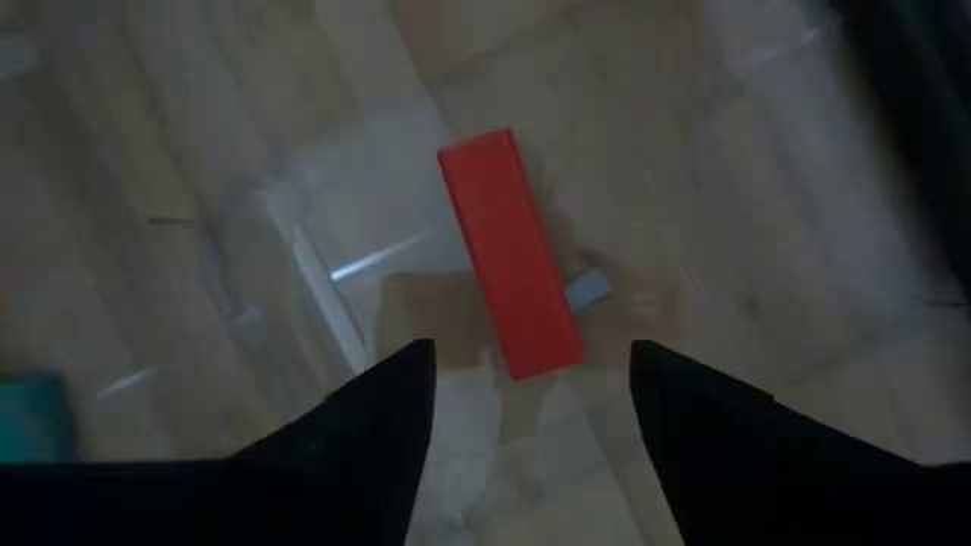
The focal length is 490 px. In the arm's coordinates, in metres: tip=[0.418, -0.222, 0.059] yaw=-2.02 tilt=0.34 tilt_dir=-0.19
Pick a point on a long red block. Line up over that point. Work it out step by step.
Long red block: at (513, 263)
Going straight down, the gripper lands at: (536, 332)
Error right in the image ≈ -0.007 m
Error up in the image ≈ 0.021 m
Image right, in the arm's axes = (cos(yaw), sin(yaw)) = (cos(-2.02), sin(-2.02)) = (-0.434, -0.901)
Image up, in the arm's axes = (-sin(yaw), cos(yaw)) = (0.901, -0.434)
Move = error right × image right + error up × image up = -0.007 × (-0.434, -0.901) + 0.021 × (0.901, -0.434) = (0.022, -0.003) m
Target = tip + move = (0.418, -0.222) + (0.022, -0.003) = (0.440, -0.225) m
Length of the move = √(0.022² + (-0.003)²) = 0.022 m
Lined up already (within 0.02 m)? 0.022 ≥ 0.02, so no
